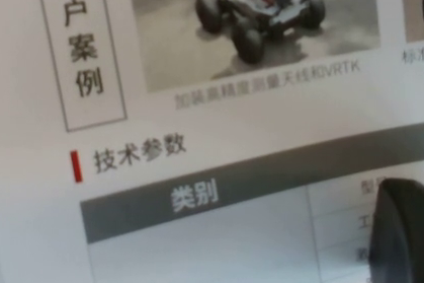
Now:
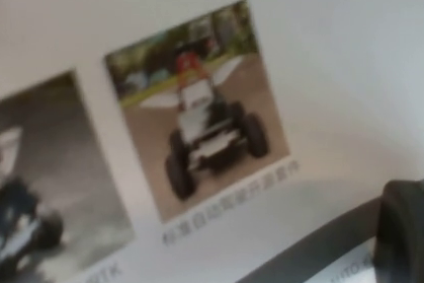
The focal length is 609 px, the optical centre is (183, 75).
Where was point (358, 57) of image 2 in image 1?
out of view
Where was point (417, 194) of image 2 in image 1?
on the gripper
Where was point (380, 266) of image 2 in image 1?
on the gripper
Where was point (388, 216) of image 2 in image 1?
on the gripper
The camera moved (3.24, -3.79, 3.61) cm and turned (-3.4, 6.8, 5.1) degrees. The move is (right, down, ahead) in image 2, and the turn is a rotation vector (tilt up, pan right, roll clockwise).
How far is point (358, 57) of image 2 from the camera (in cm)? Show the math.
Same point in image 1: out of view, so can't triangulate
Depth by eye ~ 11.6 cm
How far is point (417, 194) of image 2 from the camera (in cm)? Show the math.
Same point in image 1: it moves with the camera, so can't triangulate
Depth by eye ~ 10.4 cm
